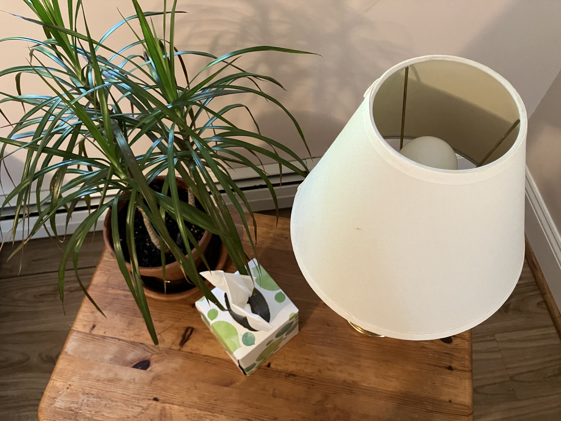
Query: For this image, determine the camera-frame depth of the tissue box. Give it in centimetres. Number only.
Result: 78.0
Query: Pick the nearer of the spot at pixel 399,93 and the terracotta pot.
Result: spot at pixel 399,93
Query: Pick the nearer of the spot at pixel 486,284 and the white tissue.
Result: spot at pixel 486,284
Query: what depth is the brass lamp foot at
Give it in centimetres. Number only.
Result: 85.5
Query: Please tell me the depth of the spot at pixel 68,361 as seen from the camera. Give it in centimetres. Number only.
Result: 84.4
